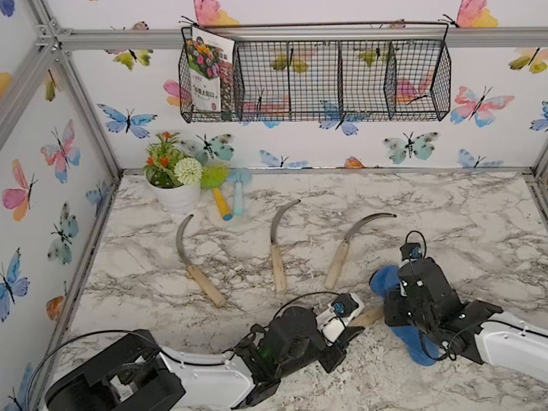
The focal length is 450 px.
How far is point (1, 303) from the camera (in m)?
0.83
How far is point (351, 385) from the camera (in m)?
0.87
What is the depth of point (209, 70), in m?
0.91
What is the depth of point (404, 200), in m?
1.17
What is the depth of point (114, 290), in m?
1.00
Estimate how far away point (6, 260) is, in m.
0.85
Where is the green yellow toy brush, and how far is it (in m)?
(214, 178), 1.197 m
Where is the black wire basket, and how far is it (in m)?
(403, 69), 0.986 m
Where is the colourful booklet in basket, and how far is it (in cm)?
(209, 56), 89.1 cm
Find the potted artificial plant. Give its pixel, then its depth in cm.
(173, 175), 102.5 cm
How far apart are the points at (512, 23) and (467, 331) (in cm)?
69.9
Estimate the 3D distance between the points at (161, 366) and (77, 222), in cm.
73.8
